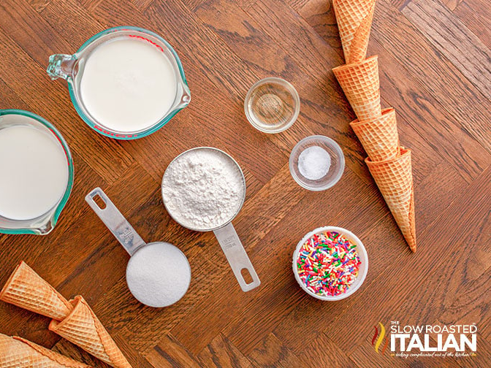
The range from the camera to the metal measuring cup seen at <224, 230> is 0.63 m.
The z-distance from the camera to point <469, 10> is 0.65 m.
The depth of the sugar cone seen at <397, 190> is 0.62 m.
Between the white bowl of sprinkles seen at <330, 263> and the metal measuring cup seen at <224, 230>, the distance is 0.12 m.
